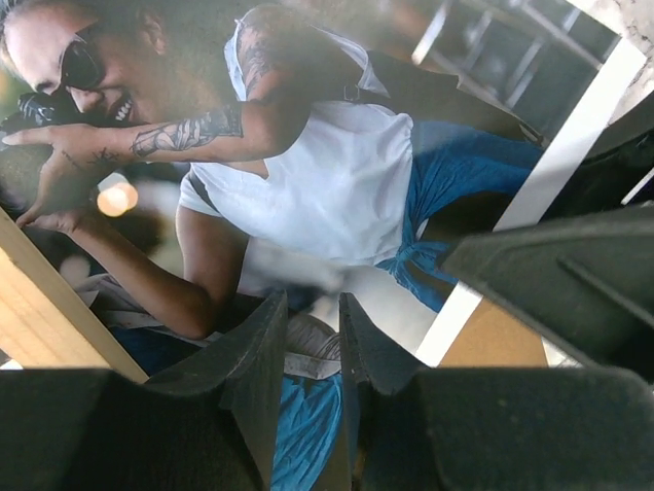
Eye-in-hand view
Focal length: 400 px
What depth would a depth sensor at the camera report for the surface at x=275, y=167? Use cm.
13.5

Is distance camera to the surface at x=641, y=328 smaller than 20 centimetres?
Yes.

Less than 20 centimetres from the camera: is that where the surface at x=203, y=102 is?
Yes.

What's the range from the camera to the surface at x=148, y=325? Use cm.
13.1

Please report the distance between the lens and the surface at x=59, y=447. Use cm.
3.1

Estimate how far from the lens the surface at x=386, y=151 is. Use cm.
15.2

